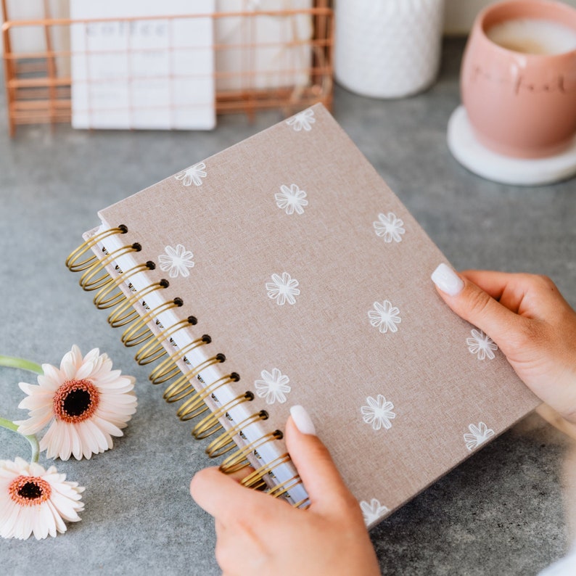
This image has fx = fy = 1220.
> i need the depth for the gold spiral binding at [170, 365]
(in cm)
68.5
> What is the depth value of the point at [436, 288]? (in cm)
71.3
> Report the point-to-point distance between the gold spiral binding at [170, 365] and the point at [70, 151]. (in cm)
31.5
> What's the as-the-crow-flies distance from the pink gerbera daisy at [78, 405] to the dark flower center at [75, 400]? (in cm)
0.3
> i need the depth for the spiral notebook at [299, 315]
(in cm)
68.0
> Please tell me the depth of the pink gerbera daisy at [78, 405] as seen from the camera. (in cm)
71.2
